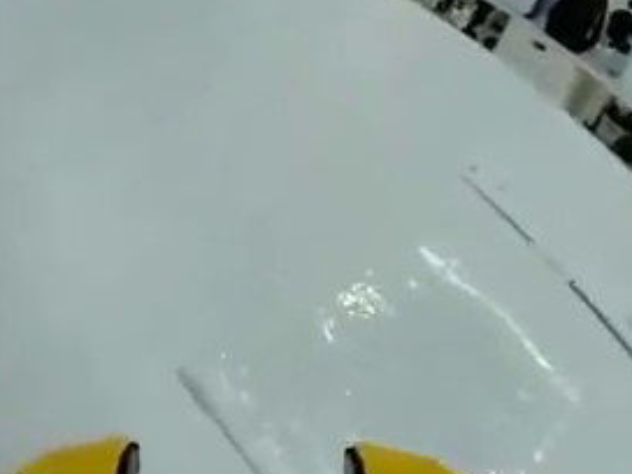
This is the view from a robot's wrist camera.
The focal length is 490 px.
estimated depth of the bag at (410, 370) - 275mm
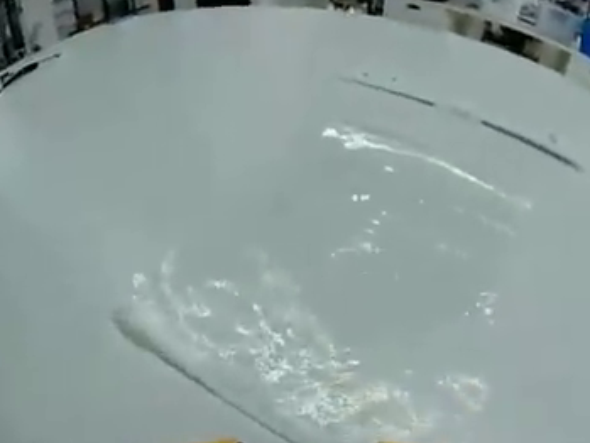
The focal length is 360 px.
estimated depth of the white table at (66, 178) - 264mm
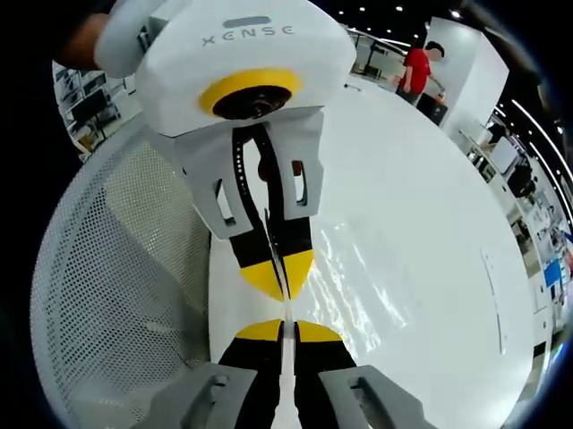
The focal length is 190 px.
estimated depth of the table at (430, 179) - 379mm
